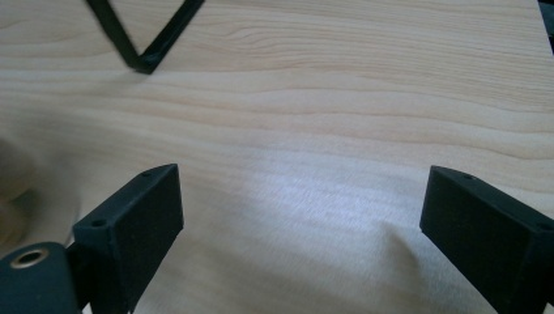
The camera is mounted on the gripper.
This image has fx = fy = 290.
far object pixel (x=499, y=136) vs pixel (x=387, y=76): Pixel (x=387, y=76)
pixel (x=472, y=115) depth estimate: 17.5 centimeters
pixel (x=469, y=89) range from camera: 18.6 centimeters
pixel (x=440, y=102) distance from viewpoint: 18.1 centimeters
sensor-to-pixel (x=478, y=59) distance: 20.1 centimeters
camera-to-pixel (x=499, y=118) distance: 17.4 centimeters
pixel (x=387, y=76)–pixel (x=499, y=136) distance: 7.6 centimeters
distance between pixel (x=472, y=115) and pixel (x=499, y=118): 1.6 centimeters
